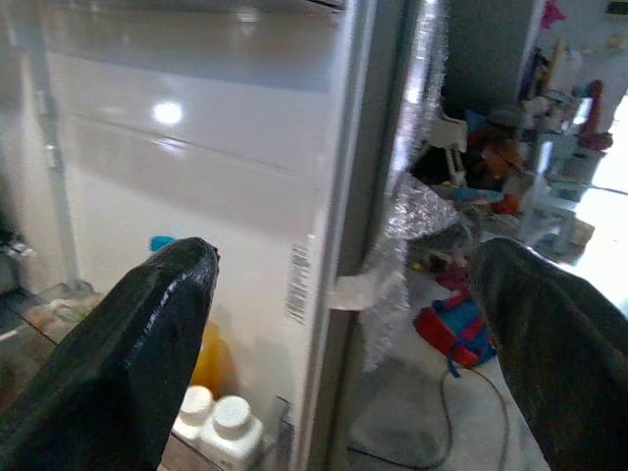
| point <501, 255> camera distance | 90 millimeters. |
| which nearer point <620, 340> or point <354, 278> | Point <620, 340>. |
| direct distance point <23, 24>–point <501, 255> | 699 millimeters. |
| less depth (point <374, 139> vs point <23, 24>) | Point <374, 139>. |
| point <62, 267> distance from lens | 673 millimeters. |
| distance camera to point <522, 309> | 80 millimeters. |
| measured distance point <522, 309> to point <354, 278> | 308 millimeters. |
